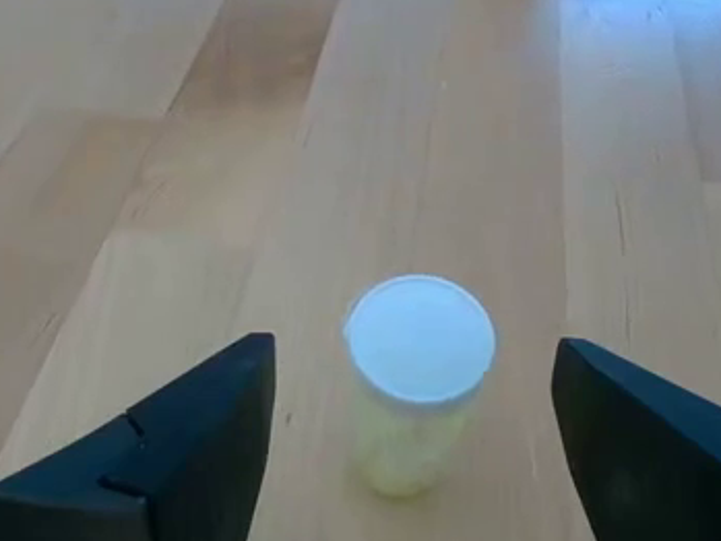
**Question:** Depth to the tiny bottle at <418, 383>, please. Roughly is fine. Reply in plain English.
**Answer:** Along the camera's viewing axis, the tiny bottle at <418, 383> is 12 cm out.

